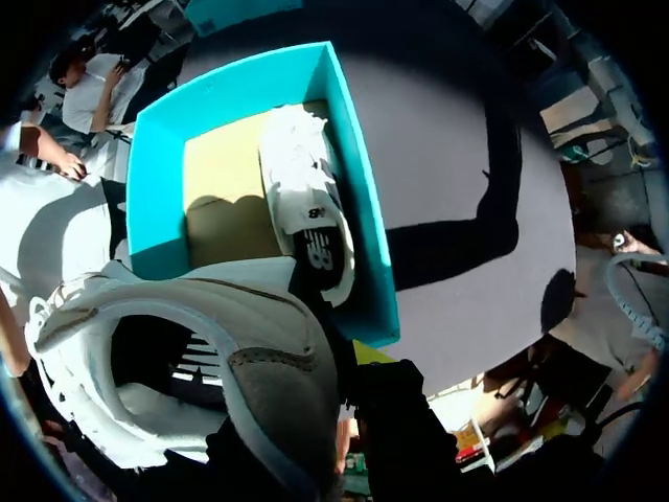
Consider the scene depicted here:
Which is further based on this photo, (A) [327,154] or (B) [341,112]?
(A) [327,154]

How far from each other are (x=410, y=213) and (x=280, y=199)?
20.9 centimetres

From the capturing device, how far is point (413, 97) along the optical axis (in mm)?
322

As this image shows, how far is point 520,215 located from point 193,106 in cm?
63.6

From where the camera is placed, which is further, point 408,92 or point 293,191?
point 408,92

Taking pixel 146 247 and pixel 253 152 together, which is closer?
pixel 146 247

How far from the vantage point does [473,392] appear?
1.170 m

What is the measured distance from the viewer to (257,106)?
0.294m

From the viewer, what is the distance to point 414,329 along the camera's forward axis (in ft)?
1.126

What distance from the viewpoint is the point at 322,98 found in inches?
12.44

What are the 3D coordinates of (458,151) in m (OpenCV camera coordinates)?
(0.233, -0.195, 0.328)

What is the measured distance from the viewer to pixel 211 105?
249mm

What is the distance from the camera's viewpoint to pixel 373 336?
21.4 centimetres

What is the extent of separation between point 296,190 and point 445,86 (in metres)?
0.416

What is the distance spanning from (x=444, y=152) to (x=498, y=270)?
0.804 ft

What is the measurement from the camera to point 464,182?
1.088ft

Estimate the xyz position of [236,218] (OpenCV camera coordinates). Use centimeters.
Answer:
(-15.1, -6.0, 32.4)
